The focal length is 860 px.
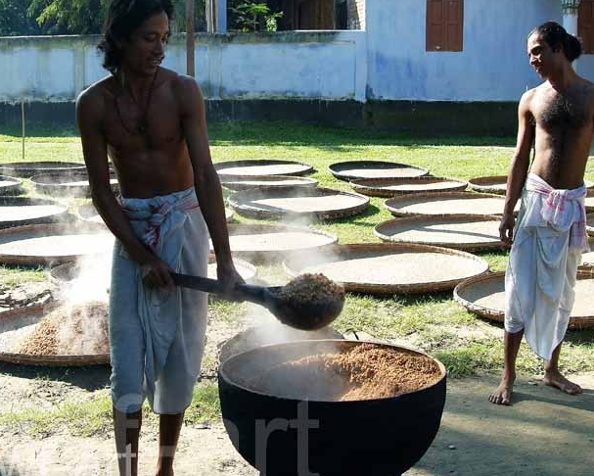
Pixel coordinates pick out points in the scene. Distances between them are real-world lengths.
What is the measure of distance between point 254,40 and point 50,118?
14.3 ft

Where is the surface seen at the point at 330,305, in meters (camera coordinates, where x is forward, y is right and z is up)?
(2.66, 0.10, -0.21)

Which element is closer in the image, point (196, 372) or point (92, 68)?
point (196, 372)

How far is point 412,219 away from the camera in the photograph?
26.3ft

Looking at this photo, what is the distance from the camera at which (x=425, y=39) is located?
57.1 feet

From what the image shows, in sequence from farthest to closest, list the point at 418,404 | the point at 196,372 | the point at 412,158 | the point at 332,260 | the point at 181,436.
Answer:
1. the point at 412,158
2. the point at 332,260
3. the point at 181,436
4. the point at 196,372
5. the point at 418,404

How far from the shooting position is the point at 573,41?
12.9ft

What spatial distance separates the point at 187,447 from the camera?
3.49m

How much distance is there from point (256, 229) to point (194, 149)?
488 centimetres

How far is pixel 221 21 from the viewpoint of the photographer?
18.0 m

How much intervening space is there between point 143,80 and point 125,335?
87 cm

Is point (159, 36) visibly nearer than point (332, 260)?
Yes

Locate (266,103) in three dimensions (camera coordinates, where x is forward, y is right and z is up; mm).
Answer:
(16971, -600, 2660)

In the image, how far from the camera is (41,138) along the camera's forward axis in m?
15.4

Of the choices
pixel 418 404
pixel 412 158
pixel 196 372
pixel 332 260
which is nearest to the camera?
pixel 418 404

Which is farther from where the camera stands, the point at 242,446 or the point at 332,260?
the point at 332,260

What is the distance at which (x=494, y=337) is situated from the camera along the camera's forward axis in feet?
16.2

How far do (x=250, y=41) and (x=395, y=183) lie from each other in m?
7.63

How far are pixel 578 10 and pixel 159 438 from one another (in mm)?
16755

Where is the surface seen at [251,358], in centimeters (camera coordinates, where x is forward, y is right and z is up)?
(308, -16, -43)

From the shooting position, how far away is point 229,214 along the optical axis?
8.25 metres

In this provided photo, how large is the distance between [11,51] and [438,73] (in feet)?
28.3

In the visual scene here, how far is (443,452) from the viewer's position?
3453 mm
